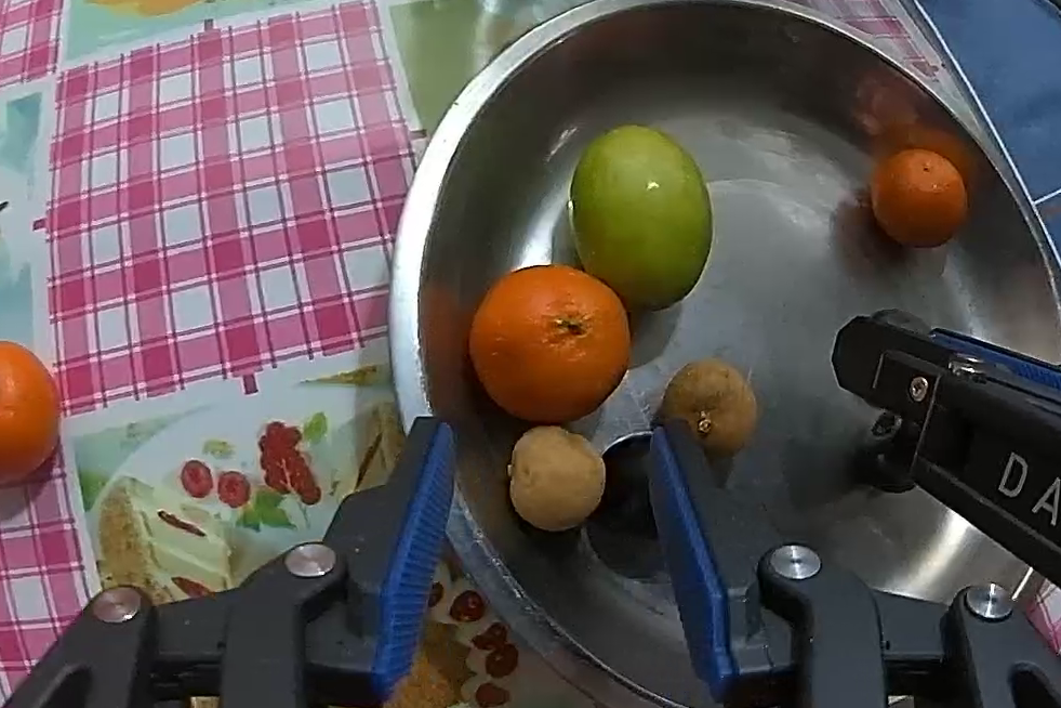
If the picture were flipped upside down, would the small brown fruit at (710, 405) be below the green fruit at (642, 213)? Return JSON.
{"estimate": "no"}
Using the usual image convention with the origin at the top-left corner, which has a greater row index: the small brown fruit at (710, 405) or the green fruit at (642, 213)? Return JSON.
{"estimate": "the small brown fruit"}
